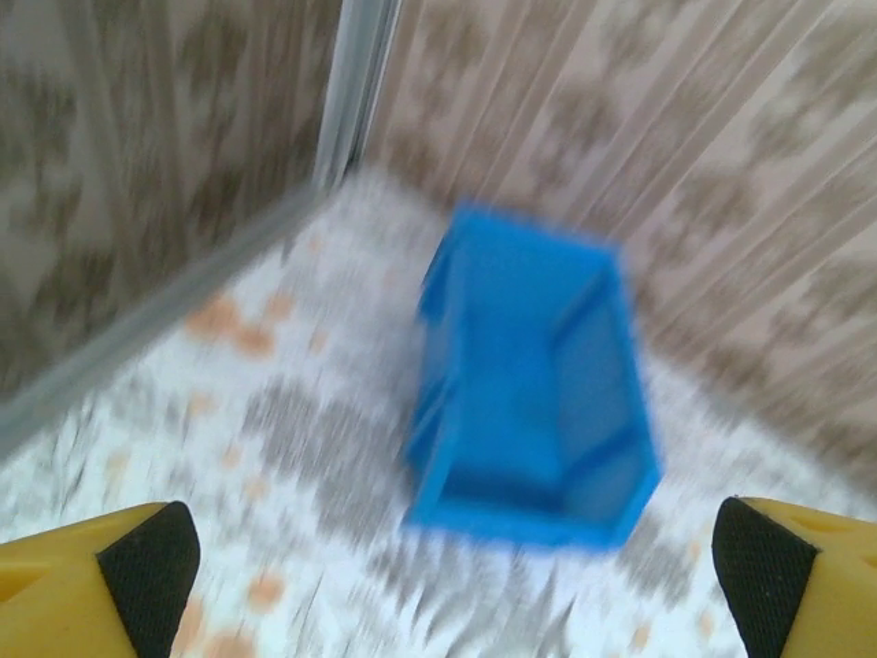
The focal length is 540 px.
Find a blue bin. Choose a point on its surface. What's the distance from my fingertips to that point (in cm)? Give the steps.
Where the fingertips would meet: at (453, 525), depth ≈ 9.4 cm
Blue bin: at (530, 448), depth ≈ 45.3 cm
Ahead = object depth − fingertip depth = 45.3 − 9.4 = 35.9 cm
Right of the fingertips ≈ 7.3 cm
Down from the fingertips ≈ 6.7 cm
Total distance = √(ahead² + right² + down²) = √(35.9² + 7.3² + 6.7²) = 37.2 cm
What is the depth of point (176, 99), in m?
0.372
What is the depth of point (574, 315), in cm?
49.3
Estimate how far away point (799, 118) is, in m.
0.406
